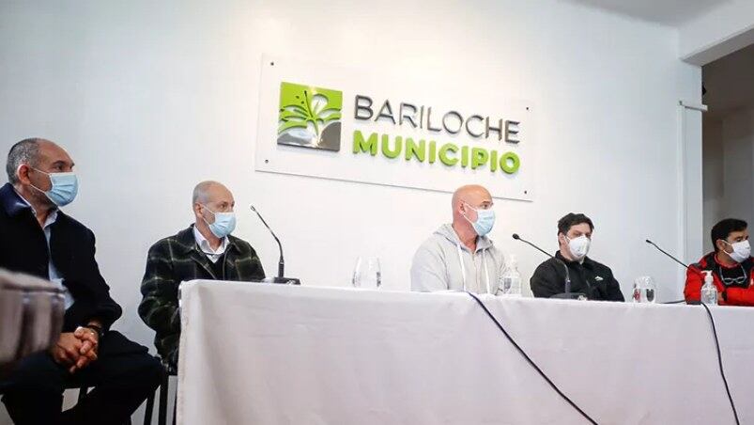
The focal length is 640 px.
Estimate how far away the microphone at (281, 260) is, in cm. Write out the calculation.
Edge pixels: (250, 204), (289, 284)
Real span parallel to the image plane ≈ 25.6 cm
Span in the image = √((289 - 250)² + (284 - 204)²) = 89 px
Depth = focal length · real span / span in the image = 640 · 25.6 / 89 = 184.1 cm
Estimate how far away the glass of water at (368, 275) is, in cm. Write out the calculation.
Edge pixels: (366, 257), (366, 288)
Real span parallel to the image plane ≈ 10.3 cm
Span in the image = 288 - 257 = 31 px
Depth = focal length · real span / span in the image = 640 · 10.3 / 31 = 212.6 cm
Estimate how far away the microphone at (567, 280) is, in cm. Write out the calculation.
Edge pixels: (512, 234), (587, 299)
Real span parallel to the image plane ≈ 32.2 cm
Span in the image = √((587 - 512)² + (299 - 234)²) = 99 px
Depth = focal length · real span / span in the image = 640 · 32.2 / 99 = 208.2 cm
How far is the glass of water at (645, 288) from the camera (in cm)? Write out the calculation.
Edge pixels: (644, 275), (644, 303)
Real span parallel to the image plane ≈ 9.2 cm
Span in the image = 303 - 275 = 28 px
Depth = focal length · real span / span in the image = 640 · 9.2 / 28 = 210.3 cm
